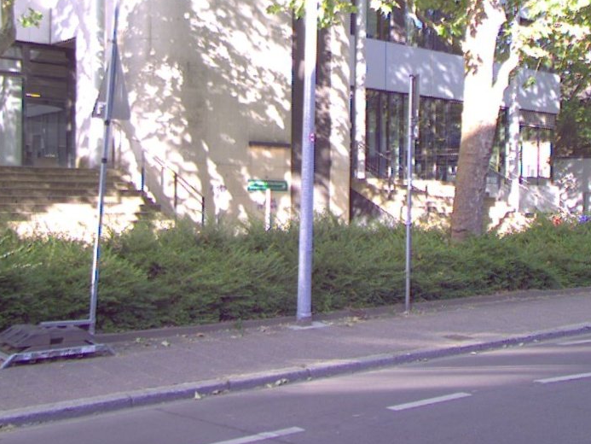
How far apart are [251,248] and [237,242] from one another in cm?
39

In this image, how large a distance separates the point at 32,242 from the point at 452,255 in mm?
6544

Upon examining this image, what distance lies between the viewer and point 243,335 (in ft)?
31.5

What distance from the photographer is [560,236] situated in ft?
54.3

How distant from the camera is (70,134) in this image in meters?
22.7

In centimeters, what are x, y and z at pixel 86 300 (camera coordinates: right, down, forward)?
(-219, 79, 890)

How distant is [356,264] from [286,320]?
1711mm

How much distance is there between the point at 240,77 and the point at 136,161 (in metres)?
3.17

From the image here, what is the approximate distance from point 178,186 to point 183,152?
76 centimetres

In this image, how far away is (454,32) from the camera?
45.0 ft

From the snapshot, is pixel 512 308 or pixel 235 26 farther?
pixel 235 26

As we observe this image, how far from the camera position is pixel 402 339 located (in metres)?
9.68

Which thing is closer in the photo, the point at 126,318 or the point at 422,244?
the point at 126,318

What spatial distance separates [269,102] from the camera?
20578mm

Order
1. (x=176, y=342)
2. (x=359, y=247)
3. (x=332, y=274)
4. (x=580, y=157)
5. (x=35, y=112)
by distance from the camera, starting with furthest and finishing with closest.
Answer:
1. (x=580, y=157)
2. (x=35, y=112)
3. (x=359, y=247)
4. (x=332, y=274)
5. (x=176, y=342)

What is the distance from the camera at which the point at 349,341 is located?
957 centimetres

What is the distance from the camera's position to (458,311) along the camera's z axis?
463 inches

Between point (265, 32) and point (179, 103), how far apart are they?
9.76 ft

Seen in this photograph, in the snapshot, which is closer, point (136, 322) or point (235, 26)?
point (136, 322)

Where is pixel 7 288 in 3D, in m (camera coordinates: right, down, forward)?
(-2.84, 0.62, 8.32)

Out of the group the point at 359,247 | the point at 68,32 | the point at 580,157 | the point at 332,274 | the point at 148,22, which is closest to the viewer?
the point at 332,274

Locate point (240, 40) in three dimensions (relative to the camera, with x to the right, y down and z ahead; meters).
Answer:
(-1.31, -4.14, 19.98)

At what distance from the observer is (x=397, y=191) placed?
23288 mm
